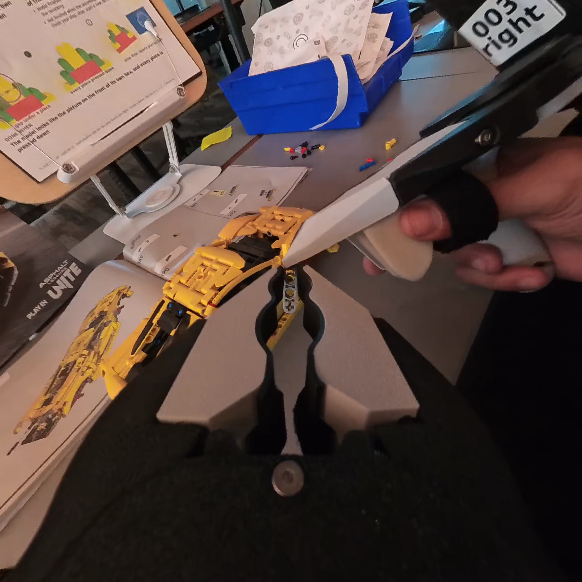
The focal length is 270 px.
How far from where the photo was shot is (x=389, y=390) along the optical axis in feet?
0.23

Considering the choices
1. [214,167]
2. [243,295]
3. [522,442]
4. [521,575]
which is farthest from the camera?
[214,167]

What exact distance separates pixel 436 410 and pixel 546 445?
12.3 centimetres

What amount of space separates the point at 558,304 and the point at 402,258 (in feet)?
0.40

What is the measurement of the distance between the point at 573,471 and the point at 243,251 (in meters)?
0.27

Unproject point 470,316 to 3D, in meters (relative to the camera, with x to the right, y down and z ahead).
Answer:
(0.139, 0.020, 0.204)

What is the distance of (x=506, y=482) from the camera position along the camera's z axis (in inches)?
2.05

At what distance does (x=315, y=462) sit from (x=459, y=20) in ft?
0.70

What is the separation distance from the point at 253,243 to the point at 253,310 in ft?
0.62

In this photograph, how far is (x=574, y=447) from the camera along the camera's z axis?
0.13 m

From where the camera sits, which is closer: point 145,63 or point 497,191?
point 497,191

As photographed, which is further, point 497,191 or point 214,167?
point 214,167

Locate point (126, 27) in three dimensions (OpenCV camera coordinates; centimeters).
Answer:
(-22.2, -35.6, 36.5)

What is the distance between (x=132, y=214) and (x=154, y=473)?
564 mm

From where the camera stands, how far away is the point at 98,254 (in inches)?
18.61

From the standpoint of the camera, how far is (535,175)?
114 mm

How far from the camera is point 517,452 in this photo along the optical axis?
0.441ft

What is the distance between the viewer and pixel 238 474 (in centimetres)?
5.0

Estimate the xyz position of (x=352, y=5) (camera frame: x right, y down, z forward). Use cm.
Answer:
(10.2, -47.7, 44.6)

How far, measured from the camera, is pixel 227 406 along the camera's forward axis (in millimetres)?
66

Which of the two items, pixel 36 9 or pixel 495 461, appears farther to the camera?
pixel 36 9

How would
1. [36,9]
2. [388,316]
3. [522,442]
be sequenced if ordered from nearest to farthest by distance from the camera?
[522,442] < [388,316] < [36,9]

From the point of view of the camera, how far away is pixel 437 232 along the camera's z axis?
12.5 cm
